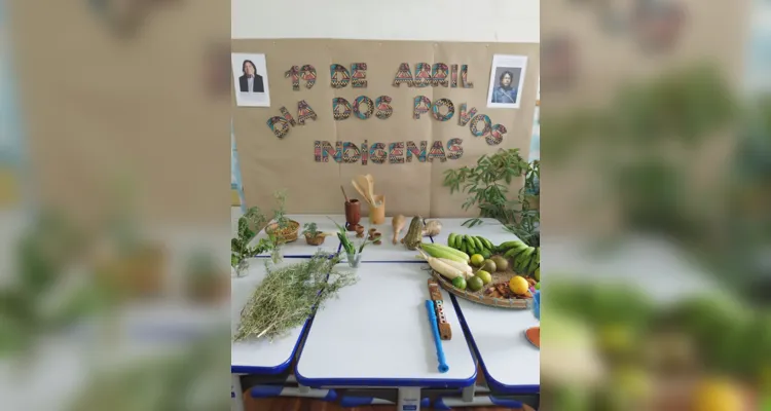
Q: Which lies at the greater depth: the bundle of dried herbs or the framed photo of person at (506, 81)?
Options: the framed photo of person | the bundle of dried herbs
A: the framed photo of person
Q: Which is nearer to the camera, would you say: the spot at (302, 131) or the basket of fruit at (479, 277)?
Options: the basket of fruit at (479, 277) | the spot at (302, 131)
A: the basket of fruit at (479, 277)
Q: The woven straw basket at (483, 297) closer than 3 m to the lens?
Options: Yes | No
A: Yes
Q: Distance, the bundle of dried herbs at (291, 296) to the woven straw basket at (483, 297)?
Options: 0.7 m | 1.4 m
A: 0.7 m
